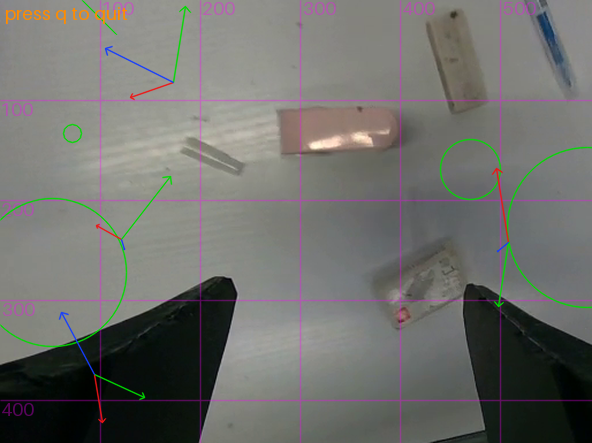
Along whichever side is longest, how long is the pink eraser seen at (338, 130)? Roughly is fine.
6 centimetres or so.
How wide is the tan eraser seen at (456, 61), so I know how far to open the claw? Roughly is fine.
2 centimetres or so.
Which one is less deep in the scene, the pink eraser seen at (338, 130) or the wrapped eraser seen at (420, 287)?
The pink eraser is closest.
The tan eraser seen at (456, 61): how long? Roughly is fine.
Roughly 5 centimetres at its longest.
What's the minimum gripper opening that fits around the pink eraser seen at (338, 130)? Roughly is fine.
2 centimetres or so.
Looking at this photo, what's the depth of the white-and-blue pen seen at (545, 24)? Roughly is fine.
Its depth is about 26 centimetres.
